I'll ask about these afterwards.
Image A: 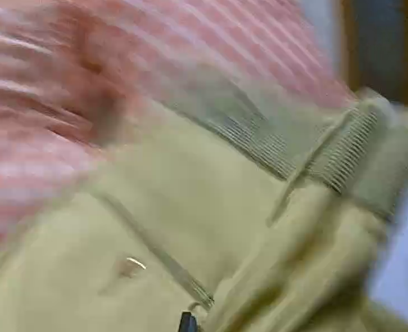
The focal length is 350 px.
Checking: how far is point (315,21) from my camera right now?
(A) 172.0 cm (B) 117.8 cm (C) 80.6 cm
(C)
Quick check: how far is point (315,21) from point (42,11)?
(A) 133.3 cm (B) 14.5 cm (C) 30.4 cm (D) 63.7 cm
(D)
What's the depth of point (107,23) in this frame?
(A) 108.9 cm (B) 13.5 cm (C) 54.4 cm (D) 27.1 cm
(C)
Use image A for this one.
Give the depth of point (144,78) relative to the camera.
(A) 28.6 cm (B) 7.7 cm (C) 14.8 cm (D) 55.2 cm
(D)
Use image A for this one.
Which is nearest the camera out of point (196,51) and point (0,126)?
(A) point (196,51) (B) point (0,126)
(B)
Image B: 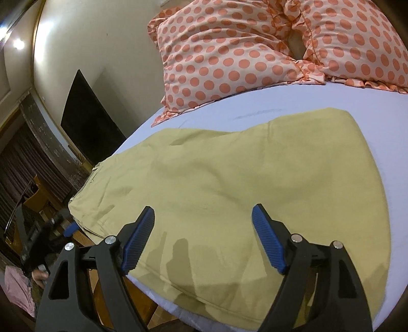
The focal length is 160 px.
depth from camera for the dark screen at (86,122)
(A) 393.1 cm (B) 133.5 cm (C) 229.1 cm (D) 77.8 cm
(D)
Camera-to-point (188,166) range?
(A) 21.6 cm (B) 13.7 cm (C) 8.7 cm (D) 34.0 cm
(A)
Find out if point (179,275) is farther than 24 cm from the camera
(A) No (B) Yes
(A)
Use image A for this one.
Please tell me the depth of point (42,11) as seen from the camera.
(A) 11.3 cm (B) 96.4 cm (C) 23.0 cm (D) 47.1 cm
(D)
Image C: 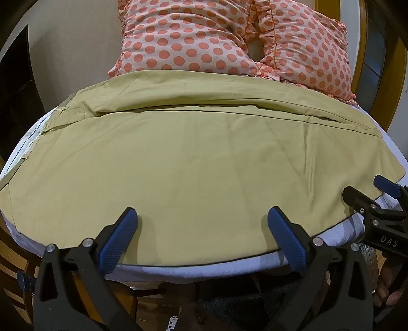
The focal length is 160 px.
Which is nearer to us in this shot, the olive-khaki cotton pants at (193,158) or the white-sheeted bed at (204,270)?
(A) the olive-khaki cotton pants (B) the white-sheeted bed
(B)
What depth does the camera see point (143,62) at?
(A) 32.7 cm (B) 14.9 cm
(A)
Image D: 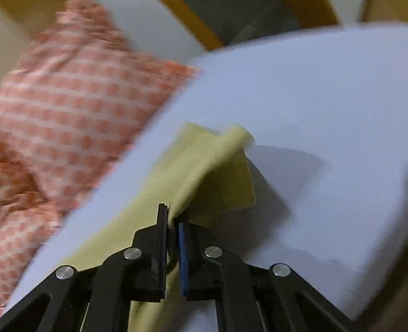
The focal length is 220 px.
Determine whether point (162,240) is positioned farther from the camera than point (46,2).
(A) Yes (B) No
(B)
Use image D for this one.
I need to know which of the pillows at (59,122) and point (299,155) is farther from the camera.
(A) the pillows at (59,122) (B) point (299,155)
(A)
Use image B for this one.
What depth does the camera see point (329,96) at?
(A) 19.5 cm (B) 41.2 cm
(A)
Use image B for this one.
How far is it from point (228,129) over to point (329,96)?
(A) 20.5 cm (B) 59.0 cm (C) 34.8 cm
(A)
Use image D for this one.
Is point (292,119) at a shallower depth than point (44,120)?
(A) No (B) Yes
(B)
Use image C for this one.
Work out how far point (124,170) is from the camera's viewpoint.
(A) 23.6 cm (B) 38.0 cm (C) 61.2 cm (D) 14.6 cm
(D)
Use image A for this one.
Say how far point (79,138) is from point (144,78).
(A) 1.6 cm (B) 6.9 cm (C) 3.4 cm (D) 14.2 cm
(D)
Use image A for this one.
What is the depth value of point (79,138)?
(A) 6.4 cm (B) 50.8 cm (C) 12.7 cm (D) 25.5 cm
(B)
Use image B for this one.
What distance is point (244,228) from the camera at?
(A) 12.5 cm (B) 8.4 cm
(A)
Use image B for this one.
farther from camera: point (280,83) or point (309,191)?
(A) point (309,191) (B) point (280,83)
(B)
